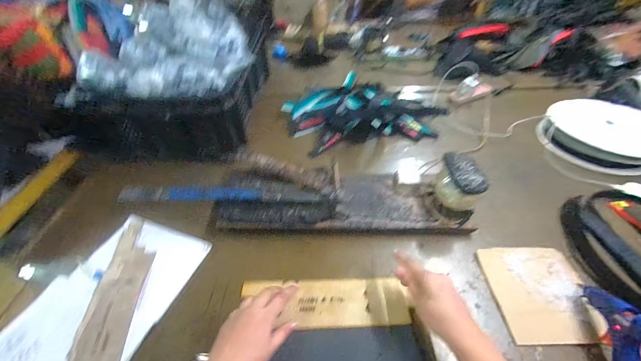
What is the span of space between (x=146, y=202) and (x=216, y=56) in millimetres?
391

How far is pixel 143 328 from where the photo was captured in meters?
0.44

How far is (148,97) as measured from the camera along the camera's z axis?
583 mm

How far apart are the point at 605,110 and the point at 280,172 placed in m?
0.90

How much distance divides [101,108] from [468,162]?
82.9 centimetres

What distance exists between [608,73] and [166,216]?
4.571 feet

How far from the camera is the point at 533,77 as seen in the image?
0.99 metres

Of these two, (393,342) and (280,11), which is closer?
(393,342)

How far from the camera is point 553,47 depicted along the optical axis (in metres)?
1.03

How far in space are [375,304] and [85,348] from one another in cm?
44.6

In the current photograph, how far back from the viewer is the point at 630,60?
2.769 feet

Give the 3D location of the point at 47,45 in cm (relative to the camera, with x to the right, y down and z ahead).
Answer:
(-71.6, -35.2, 71.0)

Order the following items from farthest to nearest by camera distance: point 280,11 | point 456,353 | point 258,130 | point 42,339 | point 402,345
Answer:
1. point 280,11
2. point 258,130
3. point 42,339
4. point 402,345
5. point 456,353

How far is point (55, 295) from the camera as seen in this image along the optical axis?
47.3cm

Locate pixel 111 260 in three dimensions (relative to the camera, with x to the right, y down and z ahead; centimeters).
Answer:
(-40.1, 15.4, 52.1)

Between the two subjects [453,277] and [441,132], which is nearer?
[453,277]

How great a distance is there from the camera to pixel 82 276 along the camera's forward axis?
506mm

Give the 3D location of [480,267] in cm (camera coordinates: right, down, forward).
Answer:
(29.1, 15.9, 49.4)

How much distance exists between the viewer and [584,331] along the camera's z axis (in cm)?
41.2

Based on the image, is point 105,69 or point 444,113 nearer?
point 105,69

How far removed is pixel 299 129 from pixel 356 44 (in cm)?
72.7

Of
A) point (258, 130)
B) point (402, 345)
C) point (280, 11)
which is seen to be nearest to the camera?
point (402, 345)

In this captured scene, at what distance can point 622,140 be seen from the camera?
65.8 centimetres
